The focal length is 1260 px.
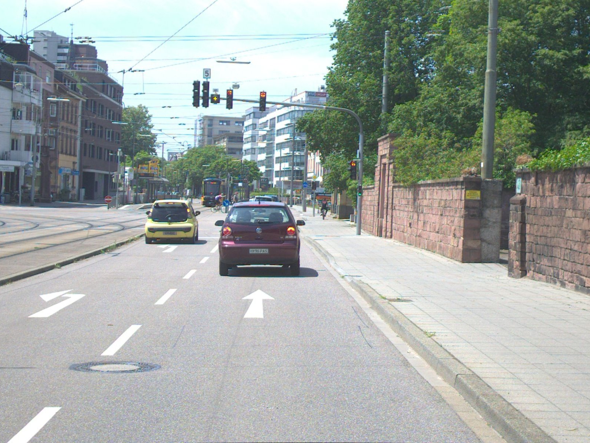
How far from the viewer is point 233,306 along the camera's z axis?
1740 centimetres

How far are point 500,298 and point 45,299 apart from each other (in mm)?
6555

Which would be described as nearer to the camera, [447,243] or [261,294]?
[261,294]

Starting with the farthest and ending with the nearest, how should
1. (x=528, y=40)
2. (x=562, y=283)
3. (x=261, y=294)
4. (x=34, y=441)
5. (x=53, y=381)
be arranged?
(x=528, y=40) > (x=562, y=283) > (x=261, y=294) > (x=53, y=381) > (x=34, y=441)

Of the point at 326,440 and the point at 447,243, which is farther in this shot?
the point at 447,243

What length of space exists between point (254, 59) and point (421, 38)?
834 centimetres

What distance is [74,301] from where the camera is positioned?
1792 centimetres

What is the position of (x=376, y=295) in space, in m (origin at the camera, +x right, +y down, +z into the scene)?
(1.21, 1.09, 18.70)

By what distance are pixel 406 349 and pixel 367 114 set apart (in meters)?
41.2

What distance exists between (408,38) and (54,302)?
47261 millimetres

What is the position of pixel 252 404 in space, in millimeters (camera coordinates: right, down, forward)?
(-310, 1307, 9096)

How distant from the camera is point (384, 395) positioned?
962cm

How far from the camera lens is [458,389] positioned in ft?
32.4

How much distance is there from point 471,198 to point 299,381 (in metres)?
19.9

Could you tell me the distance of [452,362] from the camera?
422 inches

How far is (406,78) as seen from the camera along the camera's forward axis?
6331 centimetres

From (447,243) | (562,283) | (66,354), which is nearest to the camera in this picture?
(66,354)

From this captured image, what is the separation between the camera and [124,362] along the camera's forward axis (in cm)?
1153

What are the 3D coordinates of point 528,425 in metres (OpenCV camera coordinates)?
(1.46, 1.26, 7.89)

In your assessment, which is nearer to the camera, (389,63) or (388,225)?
(388,225)

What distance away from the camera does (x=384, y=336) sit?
44.8ft

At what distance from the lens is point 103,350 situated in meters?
12.3

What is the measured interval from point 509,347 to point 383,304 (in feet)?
18.0
